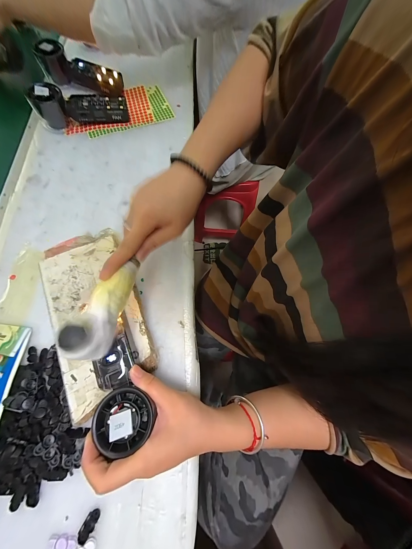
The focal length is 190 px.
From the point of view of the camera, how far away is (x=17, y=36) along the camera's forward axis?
353mm

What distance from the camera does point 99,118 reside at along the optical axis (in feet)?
1.22

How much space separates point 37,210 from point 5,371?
0.25 m

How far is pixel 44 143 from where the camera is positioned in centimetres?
36.9

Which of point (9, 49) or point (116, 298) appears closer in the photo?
point (116, 298)

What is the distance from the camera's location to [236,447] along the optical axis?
0.701ft

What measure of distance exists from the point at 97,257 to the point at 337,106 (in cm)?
32.4

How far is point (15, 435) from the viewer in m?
0.22

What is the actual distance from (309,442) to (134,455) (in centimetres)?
22.7

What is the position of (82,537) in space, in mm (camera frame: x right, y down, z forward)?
(-132, 282, 199)

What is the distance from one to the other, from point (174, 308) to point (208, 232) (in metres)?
0.83

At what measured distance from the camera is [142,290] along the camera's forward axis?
0.948 ft

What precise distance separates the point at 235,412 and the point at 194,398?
58 mm

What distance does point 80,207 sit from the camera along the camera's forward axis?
0.33 metres

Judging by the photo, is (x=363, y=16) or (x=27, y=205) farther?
(x=27, y=205)

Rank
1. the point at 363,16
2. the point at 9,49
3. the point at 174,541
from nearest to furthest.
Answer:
the point at 363,16 < the point at 174,541 < the point at 9,49

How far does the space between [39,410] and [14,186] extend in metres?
0.38

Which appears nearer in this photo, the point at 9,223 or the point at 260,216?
the point at 260,216

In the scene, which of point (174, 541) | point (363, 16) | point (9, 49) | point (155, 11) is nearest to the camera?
point (363, 16)

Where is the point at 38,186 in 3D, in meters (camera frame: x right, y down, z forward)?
(-0.299, -0.157, 0.333)

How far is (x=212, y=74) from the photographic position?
427mm

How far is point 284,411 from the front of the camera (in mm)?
254

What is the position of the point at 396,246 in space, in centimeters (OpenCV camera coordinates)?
(13.9, -2.0, 13.6)
